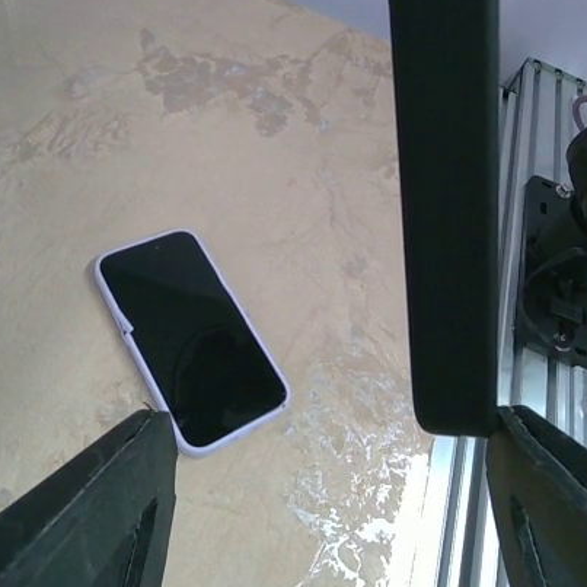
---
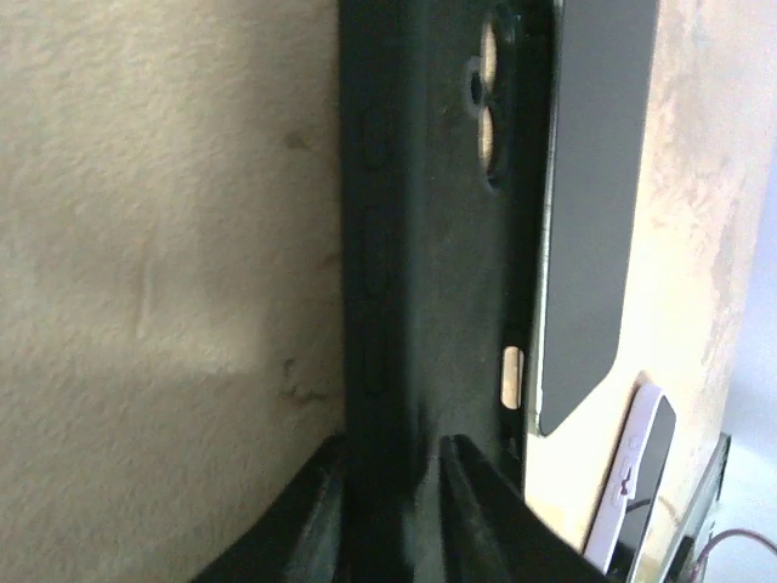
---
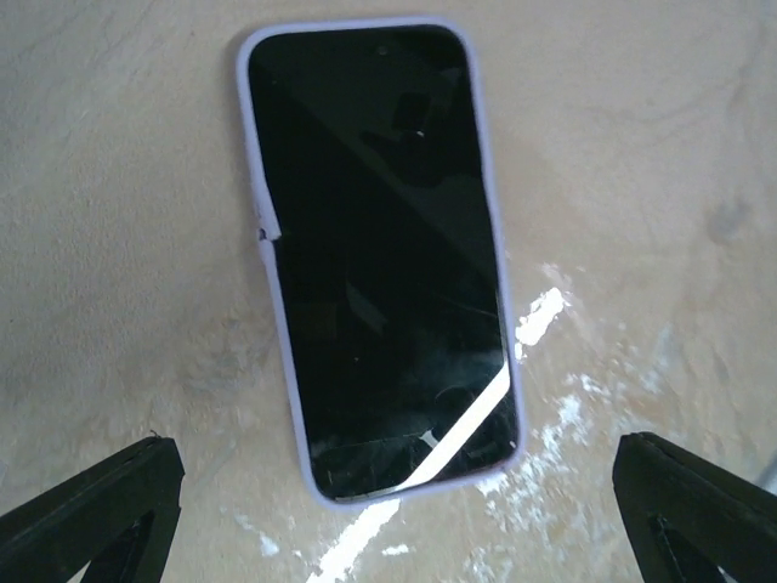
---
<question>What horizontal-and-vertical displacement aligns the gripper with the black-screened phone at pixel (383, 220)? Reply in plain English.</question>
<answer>Shift 0.2 inches left and 1.1 inches up.</answer>
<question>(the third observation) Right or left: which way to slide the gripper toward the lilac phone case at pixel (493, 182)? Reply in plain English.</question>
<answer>Right, I think.</answer>
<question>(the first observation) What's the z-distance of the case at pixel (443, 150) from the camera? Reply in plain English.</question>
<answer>Its depth is about 2.7 inches.</answer>
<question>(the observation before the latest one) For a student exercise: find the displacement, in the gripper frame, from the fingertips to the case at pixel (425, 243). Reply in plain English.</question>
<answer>0.2 inches right, 1.5 inches up and 0.8 inches forward to get there.</answer>
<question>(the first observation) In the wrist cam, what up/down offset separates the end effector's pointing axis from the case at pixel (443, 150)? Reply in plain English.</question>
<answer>2.0 inches up relative to the gripper axis.</answer>
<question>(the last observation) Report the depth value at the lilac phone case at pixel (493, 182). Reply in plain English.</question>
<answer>That's 6.1 inches.</answer>
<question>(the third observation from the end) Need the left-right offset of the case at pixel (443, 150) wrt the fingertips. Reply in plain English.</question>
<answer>Something like 0.5 inches right.</answer>
